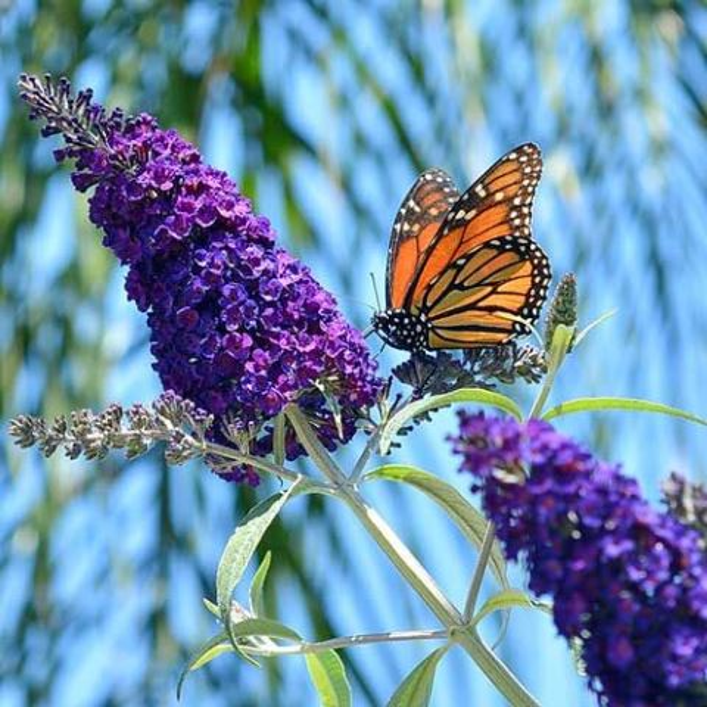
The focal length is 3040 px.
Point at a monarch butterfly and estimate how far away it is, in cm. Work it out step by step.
Position in the image: (466, 259)
Endpoints: (417, 351), (528, 143)
Apparent span = √((528 − 417)² + (351 − 143)²) = 236 px
Physical span ≈ 6.2 cm
Distance = focal length × physical span ÷ apparent span = 3040 × 6.2 ÷ 236 = 79.9 cm
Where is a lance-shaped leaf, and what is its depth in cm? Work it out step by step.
Position in the image: (442, 402)
Endpoints: (383, 429), (504, 395)
Apparent span = √((504 − 383)² + (429 − 395)²) = 126 px
Physical span ≈ 2.6 cm
Distance = focal length × physical span ÷ apparent span = 3040 × 2.6 ÷ 126 = 62.7 cm
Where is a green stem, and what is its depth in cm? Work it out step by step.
Position in the image: (346, 642)
Endpoints: (246, 651), (448, 632)
Apparent span = √((448 − 246)² + (651 − 632)²) = 203 px
Physical span ≈ 4.2 cm
Distance = focal length × physical span ÷ apparent span = 3040 × 4.2 ÷ 203 = 62.9 cm
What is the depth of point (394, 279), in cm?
82.9
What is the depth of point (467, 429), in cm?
55.5
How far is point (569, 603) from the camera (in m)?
0.54
